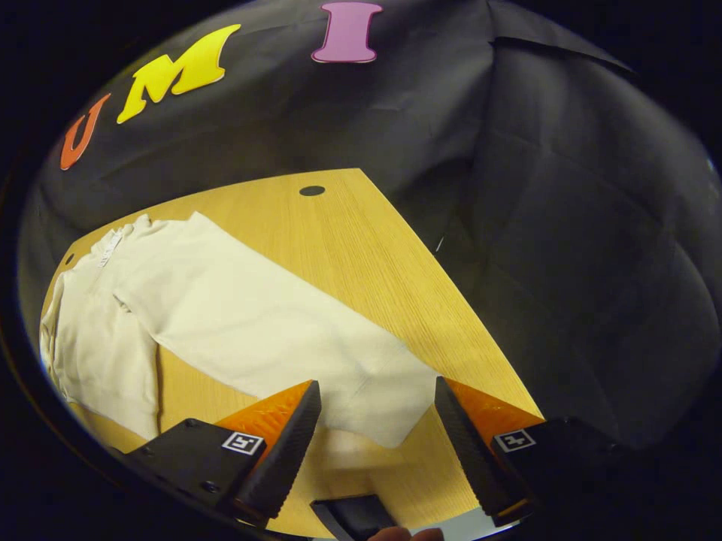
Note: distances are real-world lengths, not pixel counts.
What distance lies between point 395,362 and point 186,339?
0.22 meters

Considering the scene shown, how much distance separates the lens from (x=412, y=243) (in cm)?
33.4

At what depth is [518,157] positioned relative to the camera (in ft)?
1.39

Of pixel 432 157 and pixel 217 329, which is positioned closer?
pixel 217 329

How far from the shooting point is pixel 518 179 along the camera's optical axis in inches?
17.35

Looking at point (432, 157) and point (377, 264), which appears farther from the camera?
point (432, 157)

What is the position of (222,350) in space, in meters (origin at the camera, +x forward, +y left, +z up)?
(0.193, 0.135, -0.085)

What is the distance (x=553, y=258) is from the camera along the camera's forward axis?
0.39m

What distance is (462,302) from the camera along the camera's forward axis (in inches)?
9.77

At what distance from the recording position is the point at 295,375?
181 millimetres

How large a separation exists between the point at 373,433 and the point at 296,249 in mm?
264

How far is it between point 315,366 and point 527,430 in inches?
6.67

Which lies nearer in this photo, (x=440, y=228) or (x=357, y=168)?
(x=357, y=168)

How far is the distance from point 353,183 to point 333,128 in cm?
20.3

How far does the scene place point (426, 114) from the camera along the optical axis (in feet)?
1.72

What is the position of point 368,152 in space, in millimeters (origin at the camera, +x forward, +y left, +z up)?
(597, -16, 373)

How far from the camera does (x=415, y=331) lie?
0.723ft

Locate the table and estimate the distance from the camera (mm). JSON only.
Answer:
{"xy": [362, 247], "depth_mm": 325}
